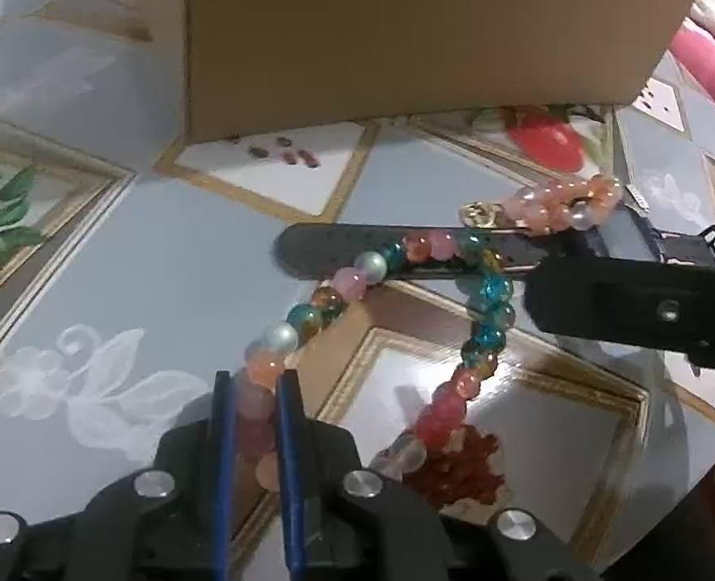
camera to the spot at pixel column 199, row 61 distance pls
14 cm

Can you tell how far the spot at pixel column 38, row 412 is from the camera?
11 cm

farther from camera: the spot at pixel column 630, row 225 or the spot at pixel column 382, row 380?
the spot at pixel column 630, row 225

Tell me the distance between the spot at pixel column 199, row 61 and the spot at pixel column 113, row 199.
5 cm

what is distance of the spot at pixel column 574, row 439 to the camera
15 cm

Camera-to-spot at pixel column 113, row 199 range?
15 cm

